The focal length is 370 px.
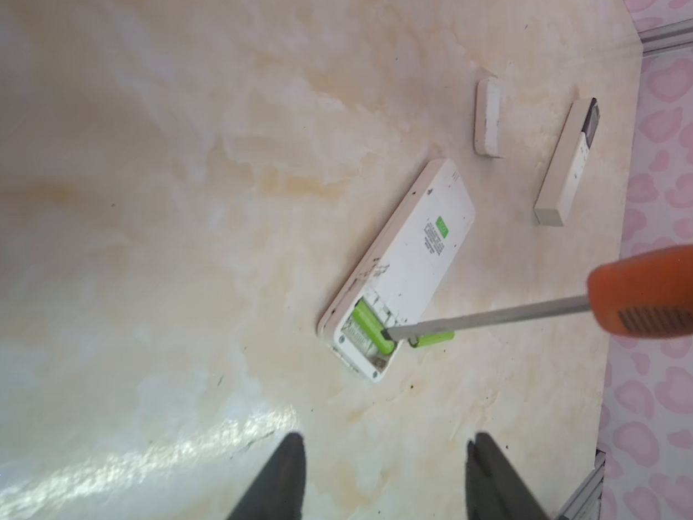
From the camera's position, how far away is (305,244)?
0.20 metres

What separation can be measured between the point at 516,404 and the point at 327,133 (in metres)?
0.34

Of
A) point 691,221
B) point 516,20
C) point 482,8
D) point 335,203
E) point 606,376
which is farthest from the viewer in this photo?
point 606,376

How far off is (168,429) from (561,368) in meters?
0.48

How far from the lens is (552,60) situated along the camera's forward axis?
0.36 m

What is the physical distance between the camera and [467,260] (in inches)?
11.70

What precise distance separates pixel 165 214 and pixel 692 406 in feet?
2.73

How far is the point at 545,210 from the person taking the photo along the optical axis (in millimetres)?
359

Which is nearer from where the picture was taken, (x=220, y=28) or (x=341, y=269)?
(x=220, y=28)

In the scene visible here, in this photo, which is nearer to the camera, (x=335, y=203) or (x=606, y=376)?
(x=335, y=203)

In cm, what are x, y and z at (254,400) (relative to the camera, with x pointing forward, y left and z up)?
(18.9, 4.3, -6.3)

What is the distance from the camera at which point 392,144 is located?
0.23 meters

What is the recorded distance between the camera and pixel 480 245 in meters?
0.31

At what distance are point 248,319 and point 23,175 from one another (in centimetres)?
9.3

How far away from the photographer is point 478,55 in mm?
276

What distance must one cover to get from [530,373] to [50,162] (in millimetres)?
435

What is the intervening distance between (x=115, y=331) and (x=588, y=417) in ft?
2.23

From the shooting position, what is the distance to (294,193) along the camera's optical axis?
0.19 metres

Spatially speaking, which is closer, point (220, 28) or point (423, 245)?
point (220, 28)

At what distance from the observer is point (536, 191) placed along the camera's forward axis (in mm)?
368

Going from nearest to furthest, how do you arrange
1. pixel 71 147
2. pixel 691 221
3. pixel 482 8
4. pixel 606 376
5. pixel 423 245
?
pixel 71 147
pixel 423 245
pixel 482 8
pixel 691 221
pixel 606 376

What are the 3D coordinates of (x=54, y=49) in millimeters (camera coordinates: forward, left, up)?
(128, 93, 64)

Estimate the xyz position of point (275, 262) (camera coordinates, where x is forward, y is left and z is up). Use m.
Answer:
(0.187, 0.033, -0.001)
